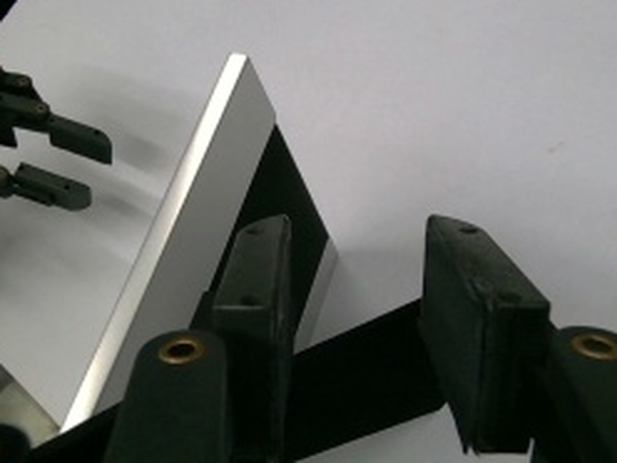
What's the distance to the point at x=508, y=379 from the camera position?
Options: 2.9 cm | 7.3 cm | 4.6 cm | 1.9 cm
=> 7.3 cm
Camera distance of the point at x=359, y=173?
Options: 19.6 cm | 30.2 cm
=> 30.2 cm
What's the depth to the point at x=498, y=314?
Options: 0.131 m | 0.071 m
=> 0.071 m
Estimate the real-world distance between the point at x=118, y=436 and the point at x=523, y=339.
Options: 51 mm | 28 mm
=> 51 mm
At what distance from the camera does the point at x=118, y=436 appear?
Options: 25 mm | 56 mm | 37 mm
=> 56 mm
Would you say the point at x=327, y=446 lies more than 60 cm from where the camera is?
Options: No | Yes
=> No
